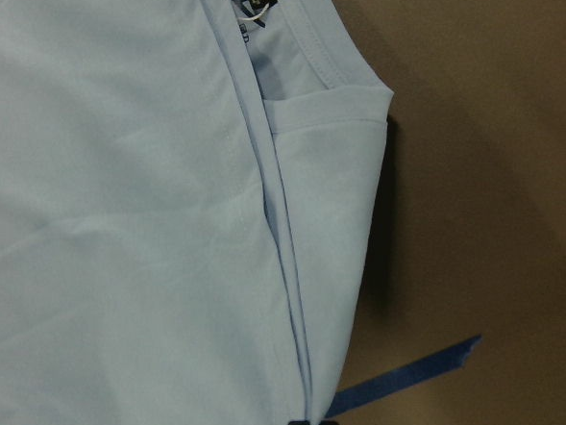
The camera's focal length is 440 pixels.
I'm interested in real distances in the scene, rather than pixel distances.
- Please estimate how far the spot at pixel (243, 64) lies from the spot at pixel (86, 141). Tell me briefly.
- Looks like 118 mm.
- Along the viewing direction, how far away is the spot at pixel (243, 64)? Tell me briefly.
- 250 mm or so.
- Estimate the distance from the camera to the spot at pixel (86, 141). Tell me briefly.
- Somewhere near 288 mm.
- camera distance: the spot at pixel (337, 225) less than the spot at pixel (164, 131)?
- yes
